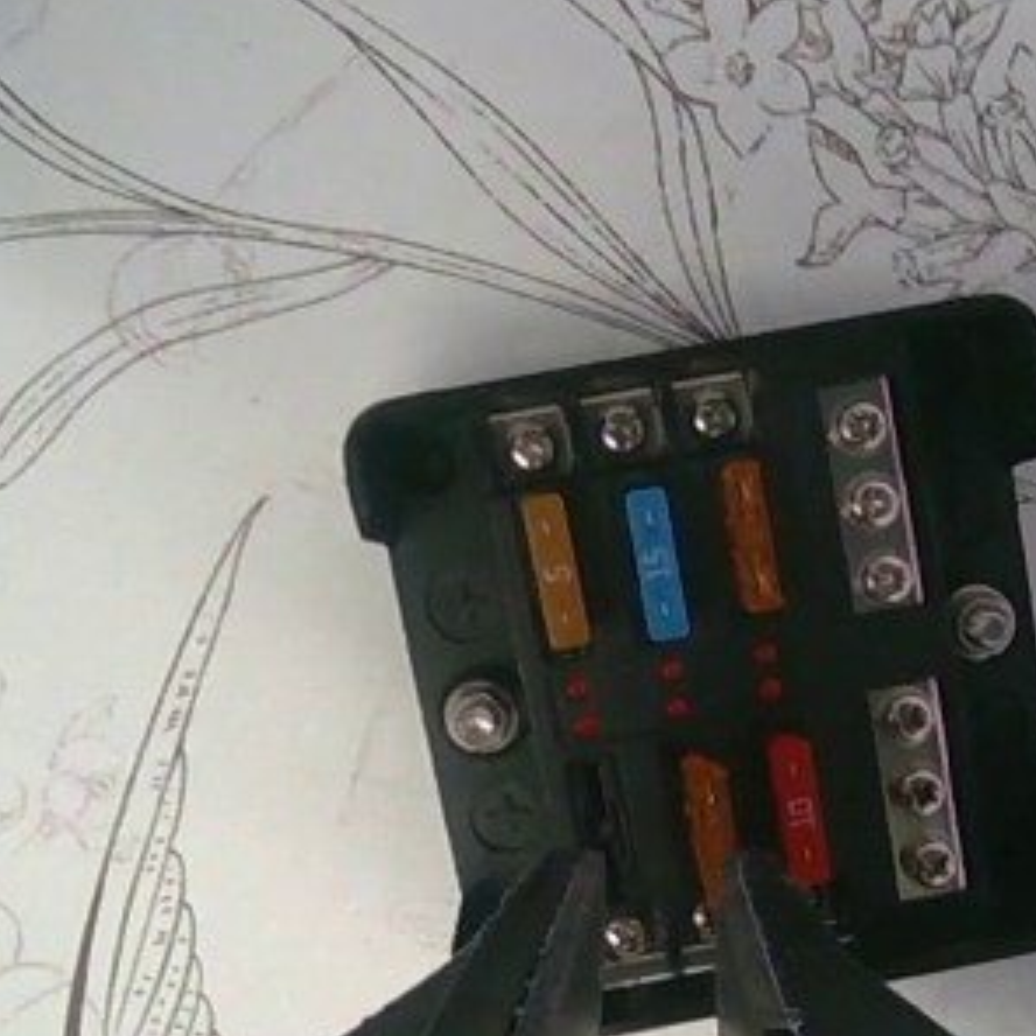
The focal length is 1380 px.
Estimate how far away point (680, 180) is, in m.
0.20
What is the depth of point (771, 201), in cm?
19.7
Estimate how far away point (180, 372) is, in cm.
19.6
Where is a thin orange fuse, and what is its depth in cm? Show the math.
Position in the image: (743, 481)
Opposite edges: (737, 460), (764, 611)
Size in the image = sqrt((764 - 737)^2 + (611 - 460)^2) = 153 px
True size: about 1.9 cm
Depth = focal length * true size / size in the image = 1380 * 1.9 / 153 = 17.1 cm
